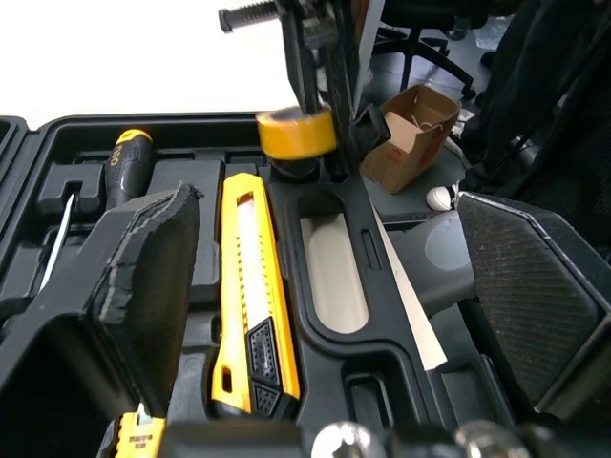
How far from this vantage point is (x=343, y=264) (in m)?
0.223

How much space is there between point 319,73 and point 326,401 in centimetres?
16.5

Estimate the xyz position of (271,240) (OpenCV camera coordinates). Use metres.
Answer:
(-0.019, 0.007, 0.211)

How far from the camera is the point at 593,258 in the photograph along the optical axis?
0.208 ft

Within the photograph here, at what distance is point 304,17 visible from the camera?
19.0cm

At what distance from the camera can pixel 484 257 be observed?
0.087m

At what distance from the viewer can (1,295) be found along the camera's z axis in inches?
7.10

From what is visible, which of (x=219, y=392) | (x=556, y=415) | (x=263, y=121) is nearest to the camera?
(x=556, y=415)

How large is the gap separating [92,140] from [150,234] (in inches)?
9.04

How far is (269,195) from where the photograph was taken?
0.238 meters

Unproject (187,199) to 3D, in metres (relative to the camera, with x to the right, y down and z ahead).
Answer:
(-0.028, -0.007, 0.087)

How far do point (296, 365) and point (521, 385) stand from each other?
0.118 m

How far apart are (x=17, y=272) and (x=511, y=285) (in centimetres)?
22.0

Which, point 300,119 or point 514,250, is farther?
point 300,119

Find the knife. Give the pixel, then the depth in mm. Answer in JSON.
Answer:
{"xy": [253, 286], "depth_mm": 191}

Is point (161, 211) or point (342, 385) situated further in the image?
point (342, 385)

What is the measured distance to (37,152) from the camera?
0.231 m

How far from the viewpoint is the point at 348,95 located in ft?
0.691
